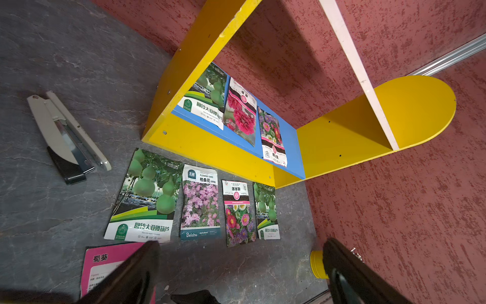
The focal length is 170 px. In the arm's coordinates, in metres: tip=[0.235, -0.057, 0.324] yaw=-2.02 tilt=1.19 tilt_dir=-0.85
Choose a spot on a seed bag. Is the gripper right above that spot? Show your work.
Seed bag: pixel (200, 223)
Where the gripper would land: (113, 259)
Offset right in the image ≈ 0.155 m
Offset up in the image ≈ 0.072 m
Image right, in the arm's axes = (cos(yaw), sin(yaw)) = (cos(-2.02), sin(-2.02)) = (-0.434, -0.901)
Image up, in the arm's axes = (-sin(yaw), cos(yaw)) = (0.901, -0.434)
Move = offset right × image right + offset up × image up = 0.155 × (-0.434, -0.901) + 0.072 × (0.901, -0.434) = (-0.002, -0.171) m
New position = tip + move = (0.235, -0.057) + (-0.002, -0.171) = (0.233, -0.228) m
Length of the move = √((-0.002)² + (-0.171)²) = 0.171 m
Lined up (within 0.02 m)? 0.171 ≥ 0.02, so no
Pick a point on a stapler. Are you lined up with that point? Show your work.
Stapler: pixel (61, 130)
Where the gripper would land: (113, 259)
Offset right in the image ≈ -0.135 m
Offset up in the image ≈ 0.170 m
Image right, in the arm's axes = (cos(yaw), sin(yaw)) = (cos(-2.02), sin(-2.02)) = (-0.434, -0.901)
Image up, in the arm's axes = (-sin(yaw), cos(yaw)) = (0.901, -0.434)
Move = offset right × image right + offset up × image up = -0.135 × (-0.434, -0.901) + 0.170 × (0.901, -0.434) = (0.212, 0.048) m
New position = tip + move = (0.235, -0.057) + (0.212, 0.048) = (0.447, -0.009) m
Length of the move = √(0.212² + 0.048²) = 0.217 m
Lined up (within 0.02 m)? 0.217 ≥ 0.02, so no
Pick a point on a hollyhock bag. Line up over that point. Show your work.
Hollyhock bag: pixel (240, 110)
Where the gripper would land: (113, 259)
Offset right in the image ≈ 0.159 m
Offset up in the image ≈ 0.323 m
Image right, in the arm's axes = (cos(yaw), sin(yaw)) = (cos(-2.02), sin(-2.02)) = (-0.434, -0.901)
Image up, in the arm's axes = (-sin(yaw), cos(yaw)) = (0.901, -0.434)
Move = offset right × image right + offset up × image up = 0.159 × (-0.434, -0.901) + 0.323 × (0.901, -0.434) = (0.222, -0.283) m
New position = tip + move = (0.235, -0.057) + (0.222, -0.283) = (0.457, -0.340) m
Length of the move = √(0.222² + (-0.283)²) = 0.360 m
Lined up already (within 0.02 m)? 0.360 ≥ 0.02, so no
